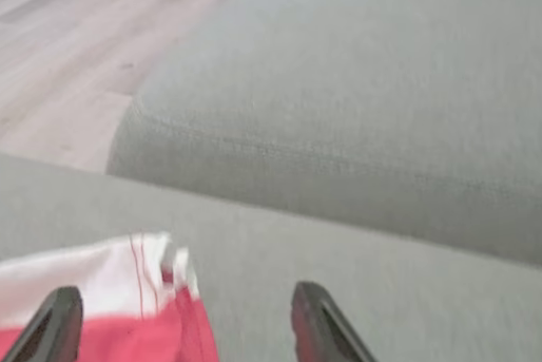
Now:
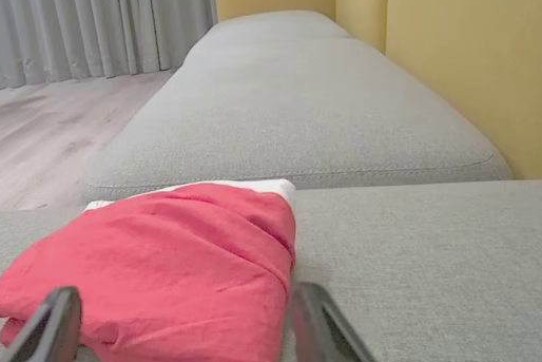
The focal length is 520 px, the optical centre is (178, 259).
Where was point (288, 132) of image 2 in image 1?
[495, 89]
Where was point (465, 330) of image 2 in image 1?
out of view
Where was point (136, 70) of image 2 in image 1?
out of view
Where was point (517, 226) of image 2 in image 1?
out of view
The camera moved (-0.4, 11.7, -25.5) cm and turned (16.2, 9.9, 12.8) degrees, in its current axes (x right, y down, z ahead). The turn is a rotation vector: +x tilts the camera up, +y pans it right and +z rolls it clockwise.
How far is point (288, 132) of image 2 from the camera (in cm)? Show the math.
Match in image 1: (495, 89)
Lens distortion: small
Corrected for the turn = (495, 89) rotated by (-16.2, -9.9, -12.8) degrees = (345, 200)
Shift in y = 200 − 132 = 68 px
Pixels from centre = 200 − 259 = -59 px
Depth = (focal length × move down − pixels from centre × move ahead) / shift = (520 × 11.7 − (-59) × (-25.5)) / 68 = (6084 − 1504.5) / 68 = 4579.5 / 68 = 67.3 cm
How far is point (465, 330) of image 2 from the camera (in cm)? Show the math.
Match in image 1: out of view, so can't triangulate
Depth ≈ 26.2 cm
